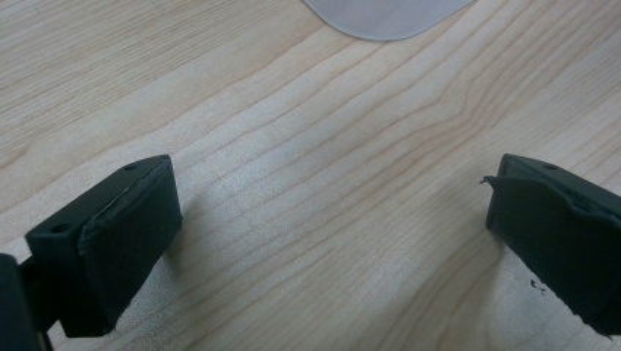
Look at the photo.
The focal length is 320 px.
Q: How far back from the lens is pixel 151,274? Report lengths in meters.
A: about 0.091 meters
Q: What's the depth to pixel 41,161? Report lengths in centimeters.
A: about 10.4 centimeters
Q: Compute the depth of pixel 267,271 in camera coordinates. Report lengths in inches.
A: about 3.6 inches
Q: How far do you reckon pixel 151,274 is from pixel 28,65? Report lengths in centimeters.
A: about 9.6 centimeters
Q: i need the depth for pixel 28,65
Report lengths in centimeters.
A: about 11.8 centimeters
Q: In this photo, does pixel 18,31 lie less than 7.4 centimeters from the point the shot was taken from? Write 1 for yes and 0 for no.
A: 0
